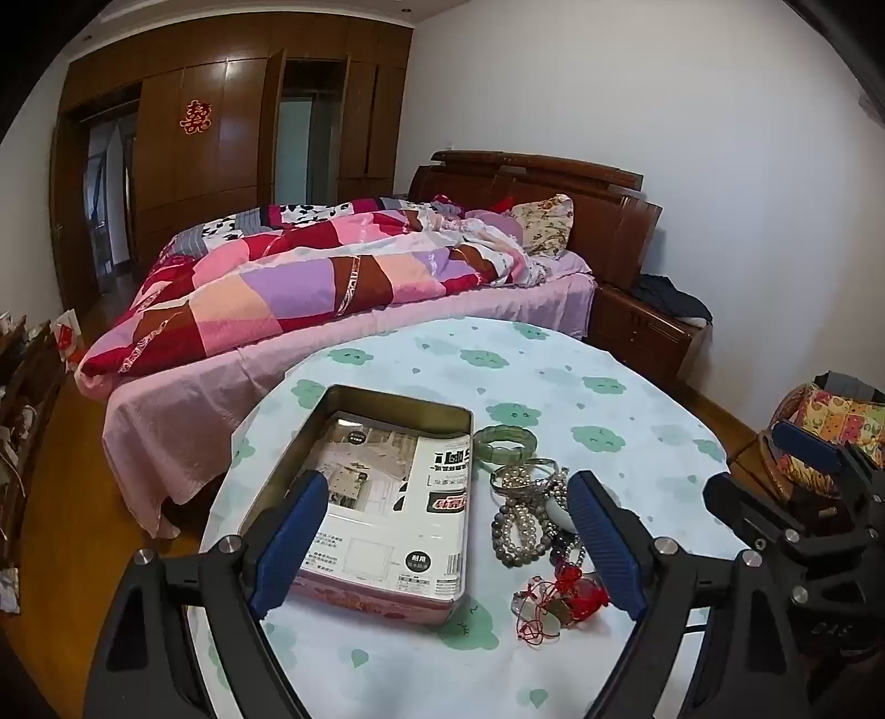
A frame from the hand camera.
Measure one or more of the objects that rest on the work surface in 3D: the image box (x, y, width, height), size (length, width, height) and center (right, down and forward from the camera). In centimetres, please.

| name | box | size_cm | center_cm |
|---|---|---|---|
| silver bangle | [490, 458, 69, 41] | [7.4, 4.7, 1.8] | [8.0, 10.9, 29.6] |
| green jade bangle | [473, 425, 64, 40] | [6.0, 5.0, 1.9] | [6.2, 8.6, 33.1] |

